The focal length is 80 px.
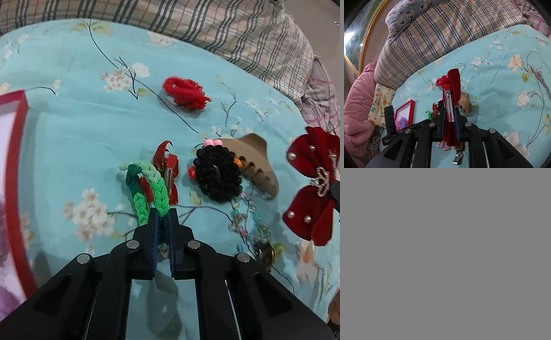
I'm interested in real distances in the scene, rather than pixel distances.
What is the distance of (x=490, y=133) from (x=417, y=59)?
0.510 m

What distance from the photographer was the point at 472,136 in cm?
6.0

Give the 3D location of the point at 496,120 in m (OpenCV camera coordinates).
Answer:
(0.101, 0.067, 0.140)

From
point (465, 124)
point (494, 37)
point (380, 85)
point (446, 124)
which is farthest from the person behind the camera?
point (380, 85)

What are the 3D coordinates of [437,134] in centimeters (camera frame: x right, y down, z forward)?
(-1.1, 4.4, 6.8)

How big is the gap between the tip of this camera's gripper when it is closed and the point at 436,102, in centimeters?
20.7

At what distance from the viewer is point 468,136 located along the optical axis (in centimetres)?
6.4

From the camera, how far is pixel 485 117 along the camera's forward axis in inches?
6.37

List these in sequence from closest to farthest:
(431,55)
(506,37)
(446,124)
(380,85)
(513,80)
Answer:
(446,124) < (513,80) < (506,37) < (431,55) < (380,85)

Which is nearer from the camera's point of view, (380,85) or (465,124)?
(465,124)

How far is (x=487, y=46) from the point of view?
26.7cm

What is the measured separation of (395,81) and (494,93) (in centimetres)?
73.7

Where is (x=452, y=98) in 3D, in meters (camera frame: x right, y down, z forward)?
(0.005, 0.015, 0.122)

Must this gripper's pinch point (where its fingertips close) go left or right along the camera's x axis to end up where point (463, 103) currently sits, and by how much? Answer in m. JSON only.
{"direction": "right", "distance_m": 0.037}

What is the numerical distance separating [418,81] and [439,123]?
1.388ft

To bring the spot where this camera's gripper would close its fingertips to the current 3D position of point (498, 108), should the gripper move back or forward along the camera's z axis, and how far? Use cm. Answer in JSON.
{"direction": "forward", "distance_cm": 2.2}

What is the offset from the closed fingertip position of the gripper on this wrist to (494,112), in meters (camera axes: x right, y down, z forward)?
(0.100, 0.018, 0.023)

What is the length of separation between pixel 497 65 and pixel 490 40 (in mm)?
161

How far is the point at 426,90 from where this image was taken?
0.406m

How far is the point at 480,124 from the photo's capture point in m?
0.160

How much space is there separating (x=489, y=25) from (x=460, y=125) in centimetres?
48.0

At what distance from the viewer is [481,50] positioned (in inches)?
10.78

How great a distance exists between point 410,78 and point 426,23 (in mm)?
398

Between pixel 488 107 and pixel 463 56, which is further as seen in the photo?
pixel 463 56

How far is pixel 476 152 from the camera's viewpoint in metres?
0.042

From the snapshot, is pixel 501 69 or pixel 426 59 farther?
pixel 426 59

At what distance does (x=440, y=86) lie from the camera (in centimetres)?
36.1
